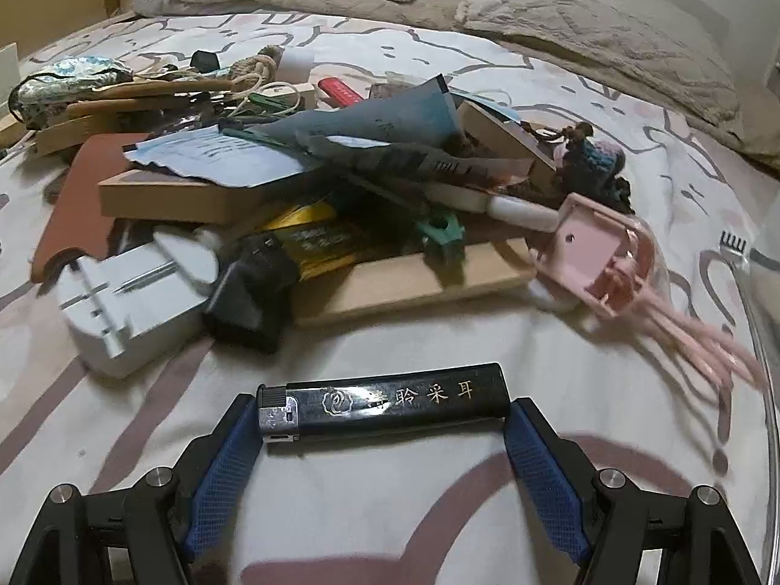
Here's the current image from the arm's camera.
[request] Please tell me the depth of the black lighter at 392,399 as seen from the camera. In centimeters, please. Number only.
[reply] 10.7
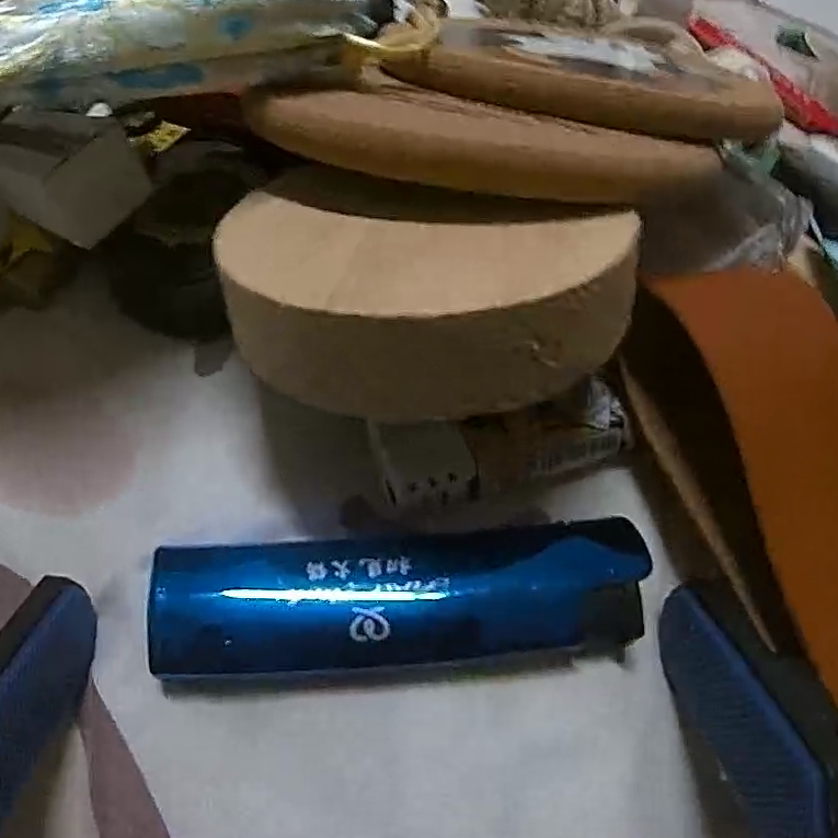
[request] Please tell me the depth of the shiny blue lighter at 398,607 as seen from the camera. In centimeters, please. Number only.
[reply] 9.6
